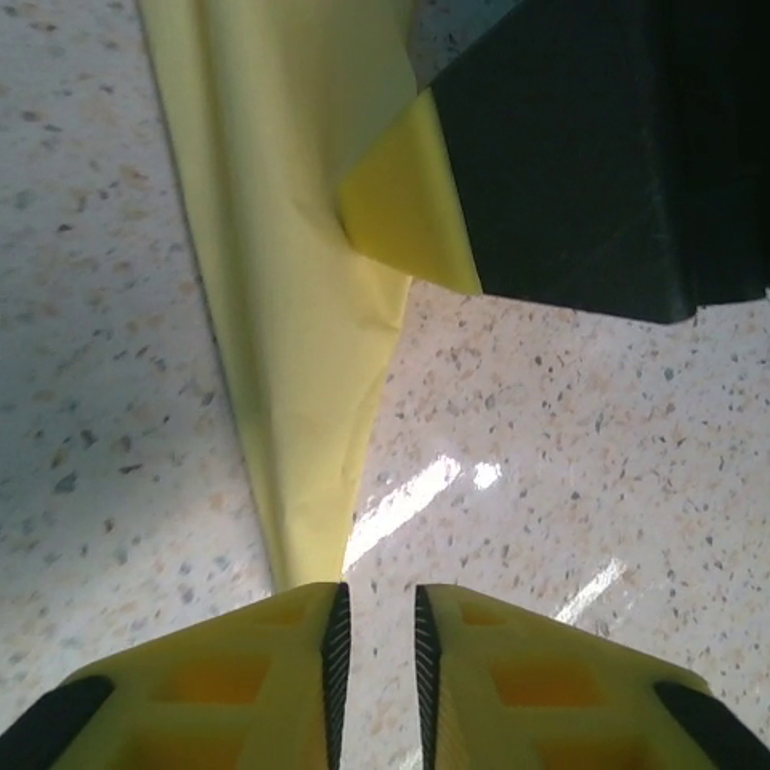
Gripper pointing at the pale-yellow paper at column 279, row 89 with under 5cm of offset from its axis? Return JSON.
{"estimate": false}
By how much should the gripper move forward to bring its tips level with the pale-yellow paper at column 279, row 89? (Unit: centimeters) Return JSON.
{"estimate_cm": 7.5}
